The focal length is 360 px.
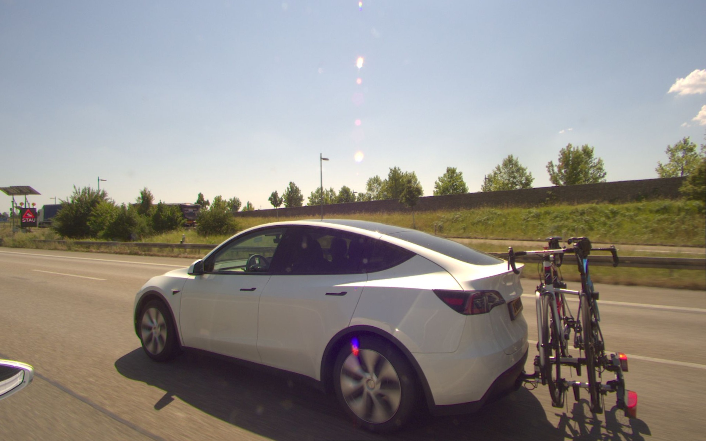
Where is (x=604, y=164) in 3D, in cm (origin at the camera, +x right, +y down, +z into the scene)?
(3647, -879, 5250)

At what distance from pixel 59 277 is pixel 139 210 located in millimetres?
27461

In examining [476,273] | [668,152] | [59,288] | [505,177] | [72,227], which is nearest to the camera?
[476,273]

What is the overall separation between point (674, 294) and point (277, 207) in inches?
1826

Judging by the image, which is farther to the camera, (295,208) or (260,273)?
(295,208)

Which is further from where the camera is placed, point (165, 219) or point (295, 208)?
point (295, 208)

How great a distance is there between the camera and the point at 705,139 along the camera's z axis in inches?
1288

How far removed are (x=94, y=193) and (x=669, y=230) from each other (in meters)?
53.4

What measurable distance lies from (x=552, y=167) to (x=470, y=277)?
1488 inches

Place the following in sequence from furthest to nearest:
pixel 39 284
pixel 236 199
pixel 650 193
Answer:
pixel 236 199 > pixel 650 193 > pixel 39 284

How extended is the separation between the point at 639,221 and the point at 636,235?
194 centimetres

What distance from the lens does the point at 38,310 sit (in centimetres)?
703

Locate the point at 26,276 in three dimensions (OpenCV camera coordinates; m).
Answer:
(-11.18, 1.61, 12.36)

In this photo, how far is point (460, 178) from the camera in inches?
2629

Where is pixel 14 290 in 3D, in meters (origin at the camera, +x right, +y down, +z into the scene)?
(-8.72, 1.58, 9.28)

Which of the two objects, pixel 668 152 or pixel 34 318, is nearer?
pixel 34 318

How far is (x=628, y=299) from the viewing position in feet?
26.5

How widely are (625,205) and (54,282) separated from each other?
35.4 metres

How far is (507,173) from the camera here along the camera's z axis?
59.4 meters

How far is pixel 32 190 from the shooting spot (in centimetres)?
4056

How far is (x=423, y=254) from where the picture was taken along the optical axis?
9.46 feet

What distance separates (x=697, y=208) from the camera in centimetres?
2523

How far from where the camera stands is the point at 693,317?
6.54 m
